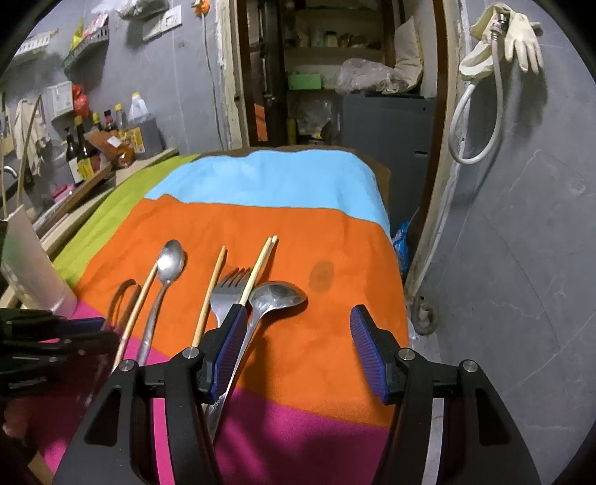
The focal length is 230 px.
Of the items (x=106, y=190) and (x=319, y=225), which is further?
(x=106, y=190)

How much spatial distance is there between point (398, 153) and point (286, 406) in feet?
3.646

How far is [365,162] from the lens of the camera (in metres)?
0.394

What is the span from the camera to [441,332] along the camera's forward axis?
78.8cm

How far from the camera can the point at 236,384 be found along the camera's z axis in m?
0.117

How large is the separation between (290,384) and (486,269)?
737mm

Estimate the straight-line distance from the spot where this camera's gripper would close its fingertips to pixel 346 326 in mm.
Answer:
40

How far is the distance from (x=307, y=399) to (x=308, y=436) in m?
0.023

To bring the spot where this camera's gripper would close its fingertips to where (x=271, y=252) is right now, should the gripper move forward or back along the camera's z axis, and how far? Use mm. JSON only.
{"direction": "forward", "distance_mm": 81}

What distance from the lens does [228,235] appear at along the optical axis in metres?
0.234

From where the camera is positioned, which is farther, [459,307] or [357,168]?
[459,307]

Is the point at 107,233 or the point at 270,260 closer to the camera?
the point at 270,260

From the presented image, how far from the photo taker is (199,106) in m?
0.590

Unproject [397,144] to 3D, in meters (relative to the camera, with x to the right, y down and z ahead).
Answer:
(0.474, -0.490, 0.916)

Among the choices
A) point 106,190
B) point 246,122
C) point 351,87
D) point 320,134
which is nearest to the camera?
point 106,190

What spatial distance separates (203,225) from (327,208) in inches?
5.60

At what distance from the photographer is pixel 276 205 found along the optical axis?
264 millimetres

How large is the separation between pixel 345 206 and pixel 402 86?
102.0 centimetres

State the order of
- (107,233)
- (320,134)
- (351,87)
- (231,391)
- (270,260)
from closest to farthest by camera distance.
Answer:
(231,391) → (270,260) → (107,233) → (351,87) → (320,134)

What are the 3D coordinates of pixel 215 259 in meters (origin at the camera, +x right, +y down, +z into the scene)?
(-0.076, 0.010, 0.207)

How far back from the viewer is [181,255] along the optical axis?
0.200m

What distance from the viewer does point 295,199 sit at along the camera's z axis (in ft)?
0.878

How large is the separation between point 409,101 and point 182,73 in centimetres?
92.7

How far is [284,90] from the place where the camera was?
1.261 metres

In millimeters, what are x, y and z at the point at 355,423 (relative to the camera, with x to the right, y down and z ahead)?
(33, 96, 96)

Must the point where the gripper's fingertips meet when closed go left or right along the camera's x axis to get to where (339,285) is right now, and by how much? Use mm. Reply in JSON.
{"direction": "right", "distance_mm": 33}

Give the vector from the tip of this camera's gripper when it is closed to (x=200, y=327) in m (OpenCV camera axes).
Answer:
(-0.070, 0.019, 0.018)
